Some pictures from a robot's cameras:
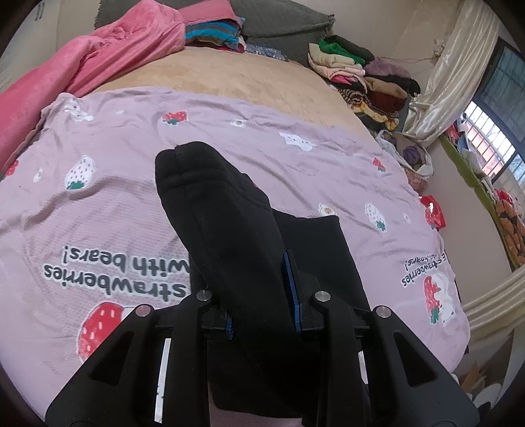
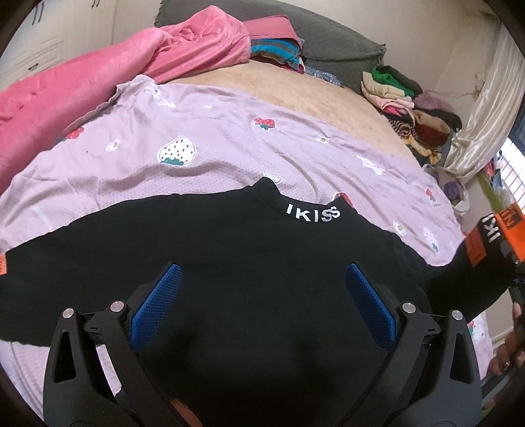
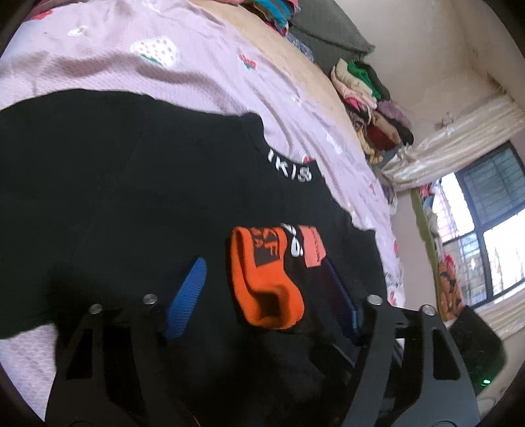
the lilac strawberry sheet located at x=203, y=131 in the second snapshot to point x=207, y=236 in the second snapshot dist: 213mm
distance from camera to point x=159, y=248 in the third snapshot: 103mm
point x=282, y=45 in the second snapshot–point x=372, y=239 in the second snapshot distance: 1450mm
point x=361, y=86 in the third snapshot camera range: 1252mm
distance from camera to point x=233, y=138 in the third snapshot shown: 182mm
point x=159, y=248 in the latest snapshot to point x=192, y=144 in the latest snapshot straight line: 85mm
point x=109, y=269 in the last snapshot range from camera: 77mm
